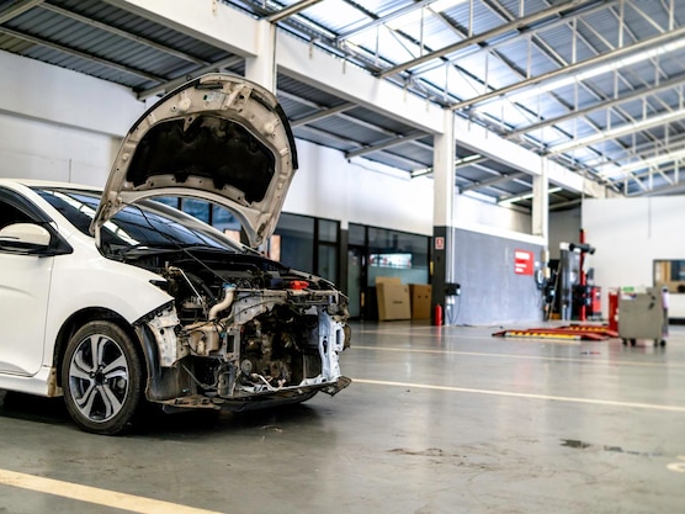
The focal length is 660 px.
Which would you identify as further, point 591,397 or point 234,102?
point 591,397

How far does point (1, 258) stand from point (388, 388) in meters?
3.09

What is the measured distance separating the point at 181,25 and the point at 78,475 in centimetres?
841

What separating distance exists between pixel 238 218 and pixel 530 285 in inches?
744

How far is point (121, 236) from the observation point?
13.2 feet

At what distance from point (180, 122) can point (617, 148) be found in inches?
932

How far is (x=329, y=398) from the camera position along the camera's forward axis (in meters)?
4.98

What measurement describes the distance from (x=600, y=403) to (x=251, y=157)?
3.18 metres

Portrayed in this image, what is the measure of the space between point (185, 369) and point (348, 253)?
15.5 metres

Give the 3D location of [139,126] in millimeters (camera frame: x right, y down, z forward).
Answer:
(-1135, -732, 3699)

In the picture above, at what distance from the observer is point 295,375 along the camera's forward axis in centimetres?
419

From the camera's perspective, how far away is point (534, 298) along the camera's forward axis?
22466mm

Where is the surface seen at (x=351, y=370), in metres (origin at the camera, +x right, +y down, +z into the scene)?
(0.10, 1.18, 6.83)

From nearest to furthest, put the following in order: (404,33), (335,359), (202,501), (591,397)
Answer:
(202,501) → (335,359) → (591,397) → (404,33)

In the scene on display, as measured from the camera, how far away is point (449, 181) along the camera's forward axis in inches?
671

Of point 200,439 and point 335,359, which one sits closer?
point 200,439

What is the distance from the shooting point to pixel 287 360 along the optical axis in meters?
4.18

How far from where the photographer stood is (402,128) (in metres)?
17.8

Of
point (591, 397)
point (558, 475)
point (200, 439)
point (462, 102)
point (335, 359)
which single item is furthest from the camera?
point (462, 102)

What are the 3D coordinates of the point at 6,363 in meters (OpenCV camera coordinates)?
(-1.97, 0.62, 3.89)

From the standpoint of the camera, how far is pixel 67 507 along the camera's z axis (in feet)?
7.87

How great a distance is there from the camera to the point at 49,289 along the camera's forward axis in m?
3.80

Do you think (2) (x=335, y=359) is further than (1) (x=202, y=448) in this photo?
Yes
